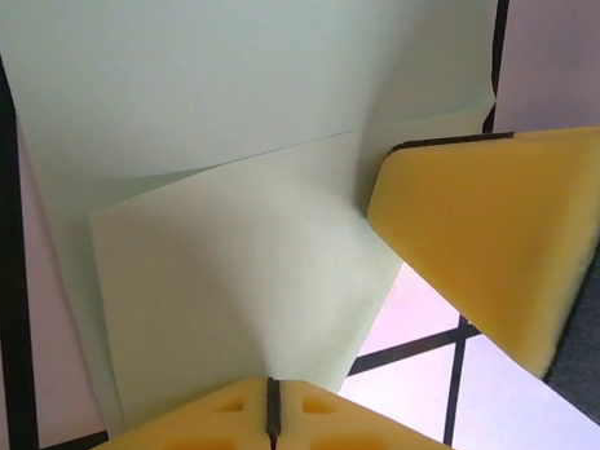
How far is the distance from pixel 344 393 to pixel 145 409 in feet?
0.147

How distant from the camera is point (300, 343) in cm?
10.0

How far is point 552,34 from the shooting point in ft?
0.415

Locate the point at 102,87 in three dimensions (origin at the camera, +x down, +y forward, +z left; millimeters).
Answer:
(-19, 69, 27)

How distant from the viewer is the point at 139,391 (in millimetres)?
82

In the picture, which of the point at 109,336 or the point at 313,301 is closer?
the point at 109,336

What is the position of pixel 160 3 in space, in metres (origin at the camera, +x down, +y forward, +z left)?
(-0.032, 0.071, 0.020)

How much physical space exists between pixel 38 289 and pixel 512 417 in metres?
0.139

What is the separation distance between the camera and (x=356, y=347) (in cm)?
10.9

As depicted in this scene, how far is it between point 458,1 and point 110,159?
77 millimetres

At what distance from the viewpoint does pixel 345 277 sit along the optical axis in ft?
0.339

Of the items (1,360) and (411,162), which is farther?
(411,162)

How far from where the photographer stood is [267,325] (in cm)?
9.5

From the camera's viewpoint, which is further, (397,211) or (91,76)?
(397,211)

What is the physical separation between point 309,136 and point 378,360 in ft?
0.176

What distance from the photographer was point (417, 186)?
0.088m

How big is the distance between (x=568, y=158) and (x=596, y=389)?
0.031m

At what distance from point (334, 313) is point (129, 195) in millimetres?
49

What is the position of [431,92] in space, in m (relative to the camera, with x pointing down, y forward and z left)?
(-0.027, 0.107, -0.027)

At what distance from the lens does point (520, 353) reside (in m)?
0.073

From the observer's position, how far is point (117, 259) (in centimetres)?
7.5
